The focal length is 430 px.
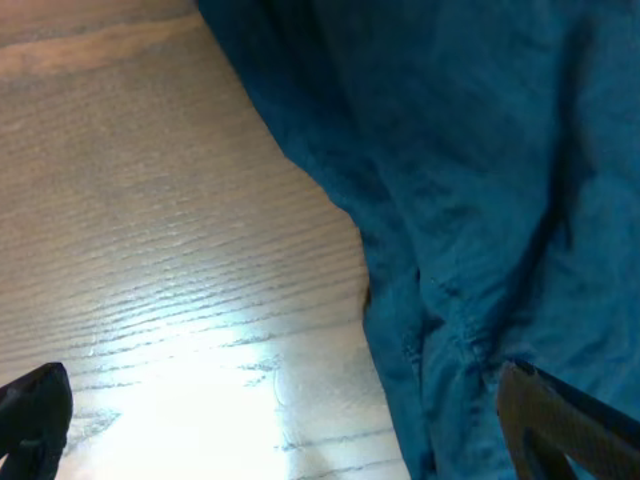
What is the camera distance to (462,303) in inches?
9.13

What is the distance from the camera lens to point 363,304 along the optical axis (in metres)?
0.24

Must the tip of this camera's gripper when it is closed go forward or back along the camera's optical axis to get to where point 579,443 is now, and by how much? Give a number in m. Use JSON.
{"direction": "back", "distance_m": 0.021}

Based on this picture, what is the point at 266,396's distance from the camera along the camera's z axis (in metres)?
0.24

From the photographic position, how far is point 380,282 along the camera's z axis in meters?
0.22

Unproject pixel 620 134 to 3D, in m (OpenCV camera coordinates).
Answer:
(0.135, -0.048, 0.207)

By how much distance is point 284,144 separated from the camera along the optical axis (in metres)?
0.22

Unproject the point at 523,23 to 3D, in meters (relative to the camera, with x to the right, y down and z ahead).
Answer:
(0.098, -0.105, 0.217)

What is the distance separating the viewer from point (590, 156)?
209 millimetres

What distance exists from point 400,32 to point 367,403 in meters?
0.20

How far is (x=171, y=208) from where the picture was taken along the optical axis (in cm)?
22.2

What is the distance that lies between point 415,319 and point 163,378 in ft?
0.47

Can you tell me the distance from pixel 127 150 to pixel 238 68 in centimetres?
7.0

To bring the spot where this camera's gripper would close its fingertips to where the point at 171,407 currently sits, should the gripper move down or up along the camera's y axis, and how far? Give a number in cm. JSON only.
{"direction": "down", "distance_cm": 6.0}

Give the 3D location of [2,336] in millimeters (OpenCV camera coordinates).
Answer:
(-172, 52, 218)

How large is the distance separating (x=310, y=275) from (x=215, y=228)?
57 mm

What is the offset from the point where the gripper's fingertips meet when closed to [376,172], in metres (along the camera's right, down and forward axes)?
(0.036, -0.067, 0.119)

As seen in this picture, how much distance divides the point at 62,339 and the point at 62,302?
21 mm

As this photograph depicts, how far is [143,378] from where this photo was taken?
232 millimetres

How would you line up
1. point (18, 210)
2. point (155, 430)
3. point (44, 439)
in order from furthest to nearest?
point (155, 430), point (18, 210), point (44, 439)

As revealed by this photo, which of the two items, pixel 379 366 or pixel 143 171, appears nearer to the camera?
pixel 143 171

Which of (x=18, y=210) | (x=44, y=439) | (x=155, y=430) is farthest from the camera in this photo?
(x=155, y=430)

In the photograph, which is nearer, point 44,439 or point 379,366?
point 44,439

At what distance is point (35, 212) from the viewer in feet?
0.69

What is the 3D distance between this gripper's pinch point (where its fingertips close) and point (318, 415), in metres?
0.17

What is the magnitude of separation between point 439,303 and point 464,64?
11.8 cm
